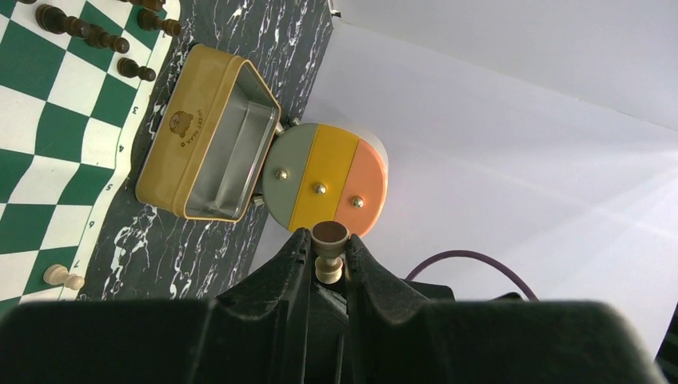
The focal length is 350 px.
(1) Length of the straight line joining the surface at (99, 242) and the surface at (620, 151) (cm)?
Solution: 103.6cm
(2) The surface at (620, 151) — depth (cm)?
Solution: 80.8cm
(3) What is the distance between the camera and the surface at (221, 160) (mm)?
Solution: 504mm
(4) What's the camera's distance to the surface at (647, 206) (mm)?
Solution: 801mm
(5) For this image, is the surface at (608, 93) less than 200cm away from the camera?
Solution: Yes
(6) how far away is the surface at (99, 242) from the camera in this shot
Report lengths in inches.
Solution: 12.8in
